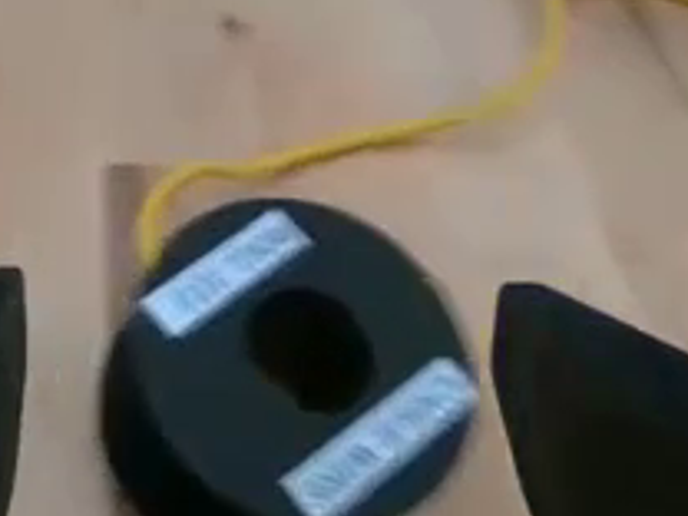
From where this photo was taken, how far away is pixel (253, 504), in cm? Round it. Return JSON.
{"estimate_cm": 19}

How far does the camera sit from pixel (94, 170), in cm? Round it. Return JSON.
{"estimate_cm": 27}

Depth to pixel (438, 259), please. Give it in cm. Round it. Return JSON.
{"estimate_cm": 28}

Compare the depth of pixel (229, 507) and pixel (21, 223). Which is farther? Return JSON.
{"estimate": "pixel (21, 223)"}

Check if pixel (557, 438) is closer to camera than pixel (395, 385). Return JSON.
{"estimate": true}

